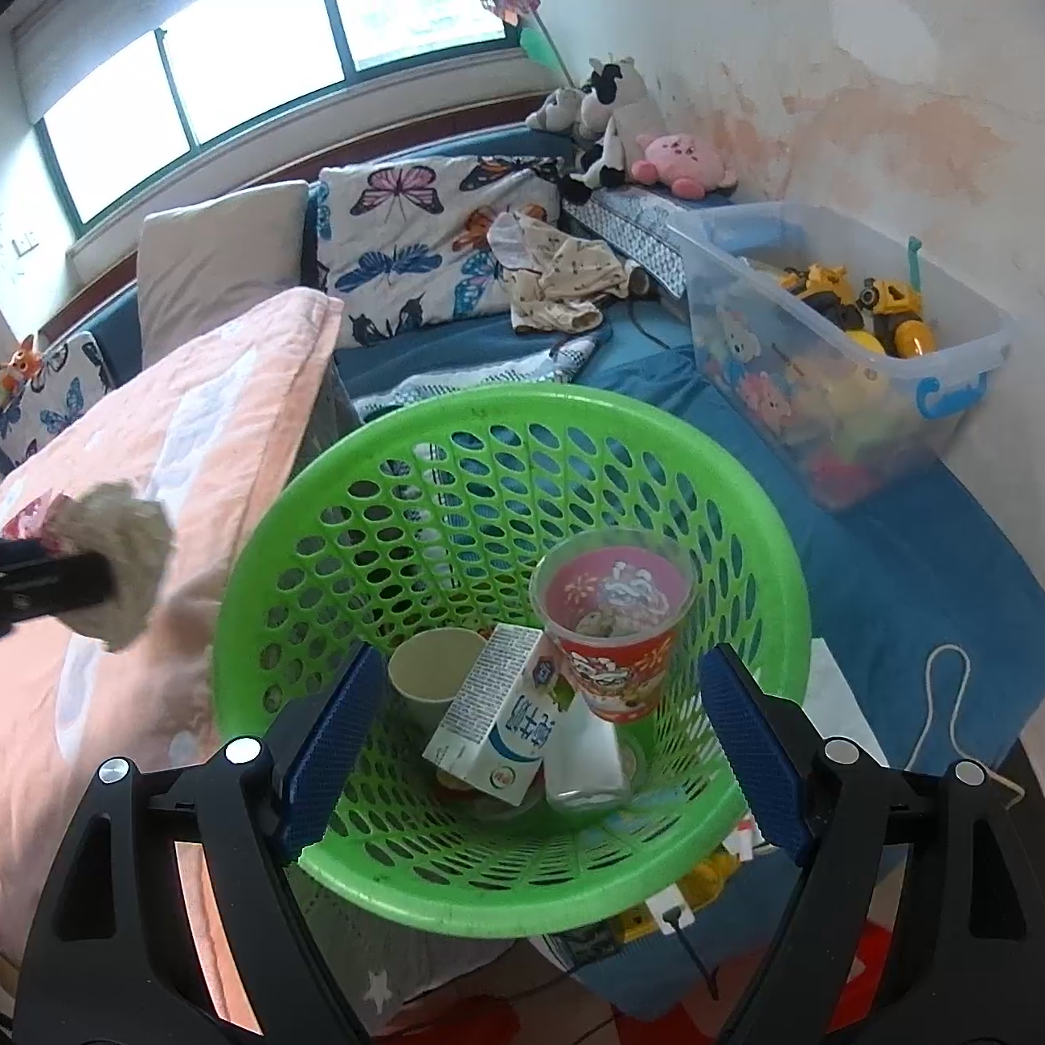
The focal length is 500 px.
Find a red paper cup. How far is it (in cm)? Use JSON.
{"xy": [620, 578], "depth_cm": 28.0}
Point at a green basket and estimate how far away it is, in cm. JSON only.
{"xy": [428, 517], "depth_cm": 32.3}
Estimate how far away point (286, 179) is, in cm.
110.1
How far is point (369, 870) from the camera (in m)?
0.135
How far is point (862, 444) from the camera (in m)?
0.454
